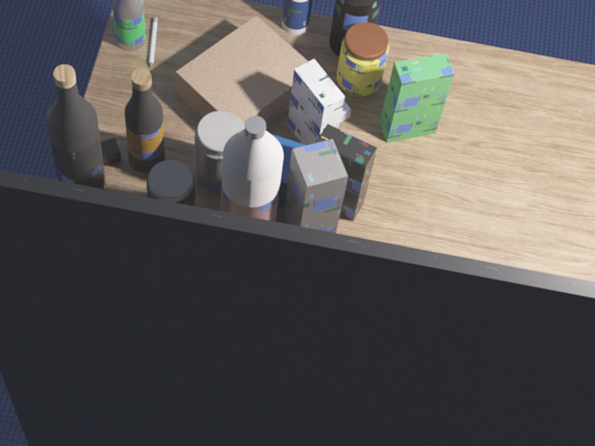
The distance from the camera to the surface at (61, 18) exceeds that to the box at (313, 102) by 1.1m.
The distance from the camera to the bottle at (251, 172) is 1.7m.
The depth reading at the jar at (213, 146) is 1.9m.
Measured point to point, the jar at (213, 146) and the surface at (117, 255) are 0.5m apart.
